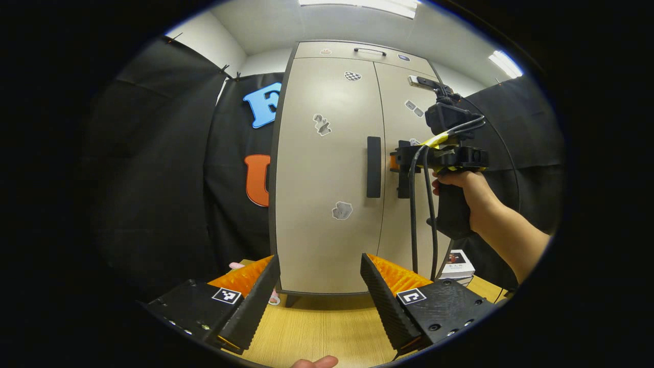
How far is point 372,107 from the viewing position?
0.331 metres

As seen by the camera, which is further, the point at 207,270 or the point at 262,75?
the point at 262,75

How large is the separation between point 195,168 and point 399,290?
0.817 m

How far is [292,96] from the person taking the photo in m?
0.326

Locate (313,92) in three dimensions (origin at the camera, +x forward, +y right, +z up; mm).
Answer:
(327, -28, 252)

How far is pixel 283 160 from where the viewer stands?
0.333 metres

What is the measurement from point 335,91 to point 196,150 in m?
0.654

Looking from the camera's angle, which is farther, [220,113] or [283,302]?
[220,113]

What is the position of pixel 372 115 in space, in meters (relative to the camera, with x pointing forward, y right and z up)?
(0.331, 0.107, 0.184)

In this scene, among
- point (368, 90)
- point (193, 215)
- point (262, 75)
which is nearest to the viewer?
point (368, 90)

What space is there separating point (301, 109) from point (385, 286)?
37.8 centimetres

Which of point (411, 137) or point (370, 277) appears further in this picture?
point (411, 137)

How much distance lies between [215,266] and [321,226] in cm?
81.1

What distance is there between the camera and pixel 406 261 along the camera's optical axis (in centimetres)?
35.0

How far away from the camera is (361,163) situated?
0.336 meters

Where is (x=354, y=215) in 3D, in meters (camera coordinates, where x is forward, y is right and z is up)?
(0.340, 0.061, -0.071)

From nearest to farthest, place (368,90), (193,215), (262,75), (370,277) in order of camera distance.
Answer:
1. (370,277)
2. (368,90)
3. (193,215)
4. (262,75)

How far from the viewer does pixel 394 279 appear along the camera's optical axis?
0.297ft

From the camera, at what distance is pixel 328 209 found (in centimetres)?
33.8

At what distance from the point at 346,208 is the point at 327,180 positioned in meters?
0.077

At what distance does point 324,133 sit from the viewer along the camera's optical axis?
0.332 meters

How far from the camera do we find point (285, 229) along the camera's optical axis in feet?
1.110

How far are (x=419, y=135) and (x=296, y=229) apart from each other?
0.384 m
